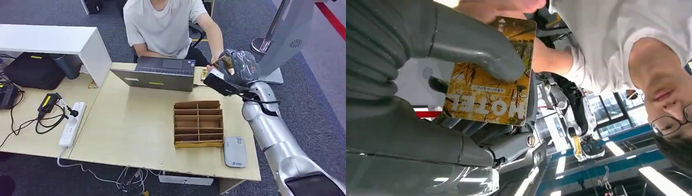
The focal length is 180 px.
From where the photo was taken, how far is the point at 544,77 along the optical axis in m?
1.879

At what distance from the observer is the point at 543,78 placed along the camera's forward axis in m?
1.875
